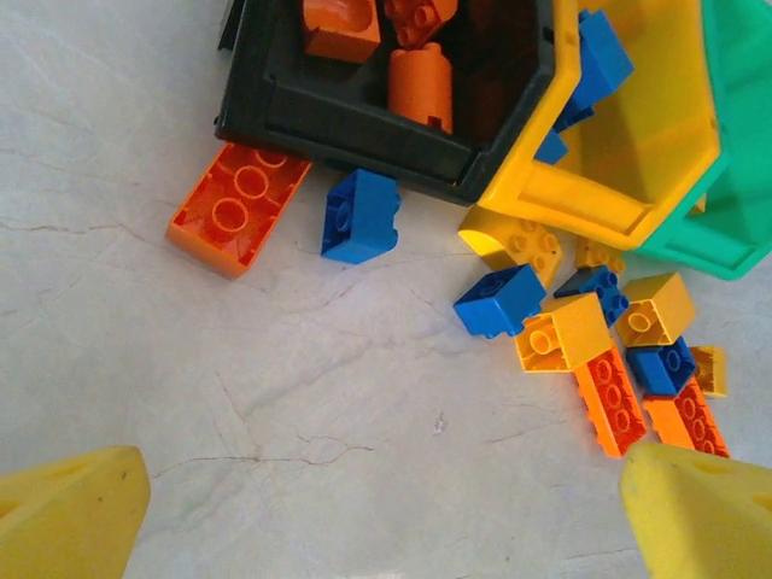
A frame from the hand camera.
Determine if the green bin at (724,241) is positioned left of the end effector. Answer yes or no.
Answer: No.
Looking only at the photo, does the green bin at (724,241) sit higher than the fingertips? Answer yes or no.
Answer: Yes.
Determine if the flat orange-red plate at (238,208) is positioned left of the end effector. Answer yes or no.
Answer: Yes.
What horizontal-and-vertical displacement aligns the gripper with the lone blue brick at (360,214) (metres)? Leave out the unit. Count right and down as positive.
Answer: [-0.008, -0.017]
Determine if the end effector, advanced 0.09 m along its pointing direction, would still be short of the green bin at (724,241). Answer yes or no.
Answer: Yes.
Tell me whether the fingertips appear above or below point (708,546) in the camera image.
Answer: Above.
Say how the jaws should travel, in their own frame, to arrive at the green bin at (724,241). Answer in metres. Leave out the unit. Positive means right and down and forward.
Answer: [0.225, 0.033, 0.221]
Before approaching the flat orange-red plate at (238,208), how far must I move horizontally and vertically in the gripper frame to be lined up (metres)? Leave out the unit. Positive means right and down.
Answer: [-0.053, -0.022]
